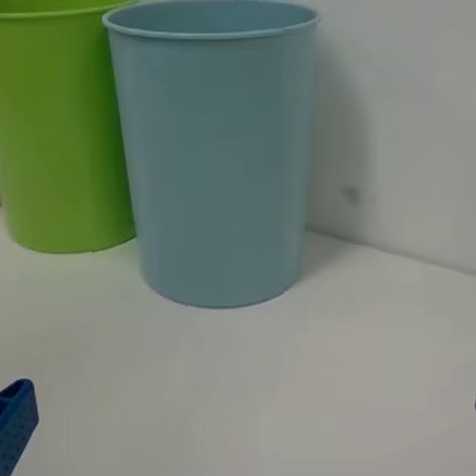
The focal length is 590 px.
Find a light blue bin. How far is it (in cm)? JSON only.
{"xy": [215, 123], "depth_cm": 41.1}
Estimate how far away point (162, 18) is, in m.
0.50
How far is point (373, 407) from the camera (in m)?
0.39
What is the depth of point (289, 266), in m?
0.50
